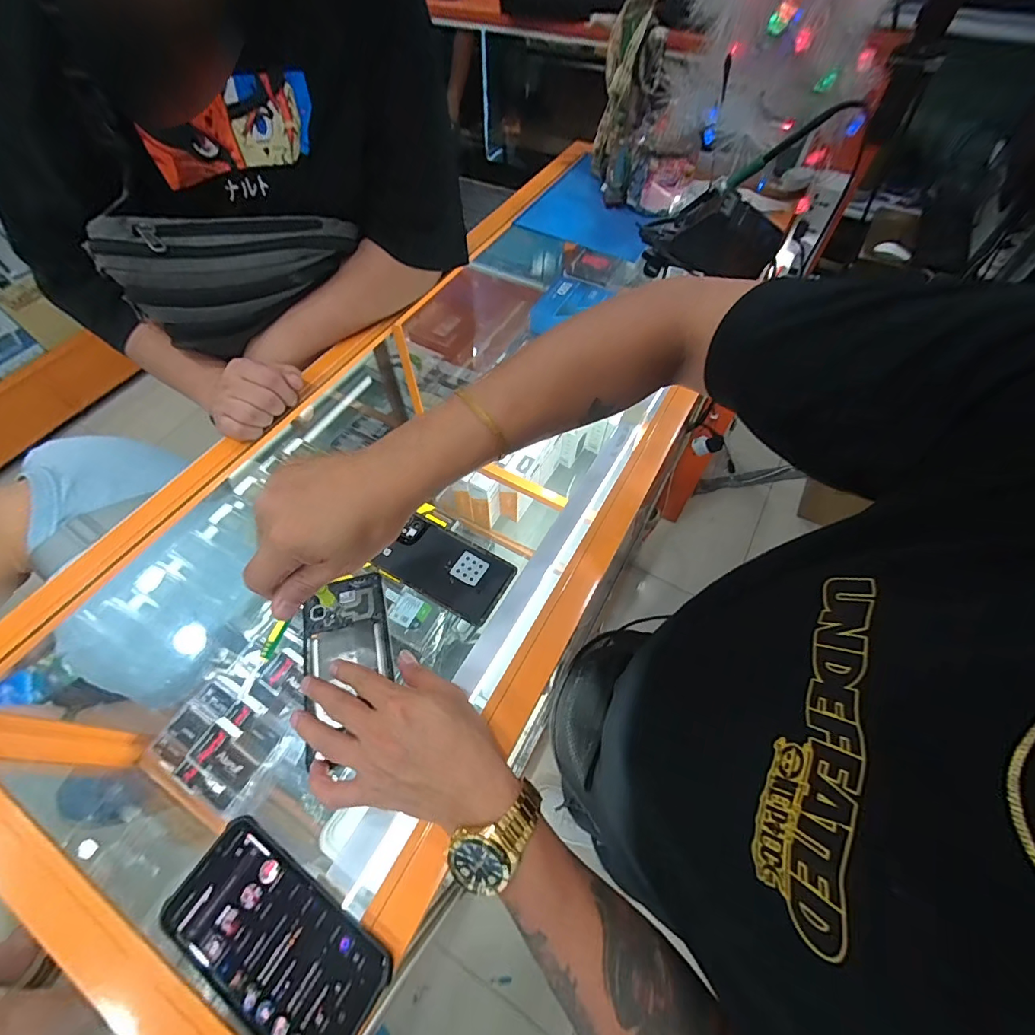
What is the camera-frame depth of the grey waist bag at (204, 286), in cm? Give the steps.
Edges: (83, 245), (357, 247)
True size parallel to the image plane ≈ 33.0 cm
Size in the image = √((357 − 83)² + (247 − 245)²) = 274 px
Focal length ≈ 450 px
Distance from the camera = focal length × true size ÷ size in the image = 450 × 33.0 ÷ 274 = 54.2 cm
